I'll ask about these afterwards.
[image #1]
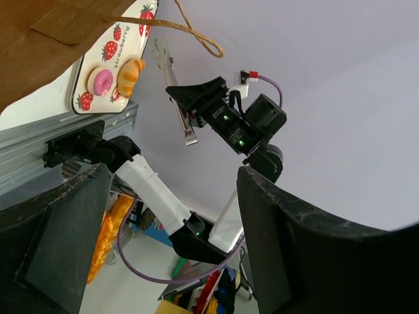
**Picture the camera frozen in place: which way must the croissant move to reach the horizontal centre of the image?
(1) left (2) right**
2

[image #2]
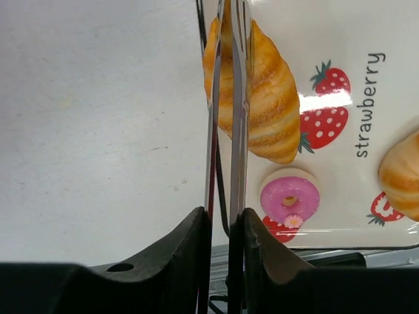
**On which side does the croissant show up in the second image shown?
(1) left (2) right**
2

